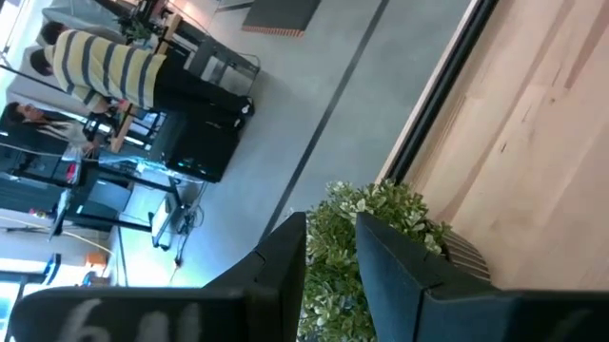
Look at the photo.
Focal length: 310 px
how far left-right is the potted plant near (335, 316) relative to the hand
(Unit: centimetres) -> Right by 1.0 centimetres
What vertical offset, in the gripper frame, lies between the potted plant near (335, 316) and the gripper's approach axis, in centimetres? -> Down by 11.7 centimetres
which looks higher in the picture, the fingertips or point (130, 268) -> The fingertips
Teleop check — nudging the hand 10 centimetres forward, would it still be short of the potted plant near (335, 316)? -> No
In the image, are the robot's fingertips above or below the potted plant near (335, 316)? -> Above
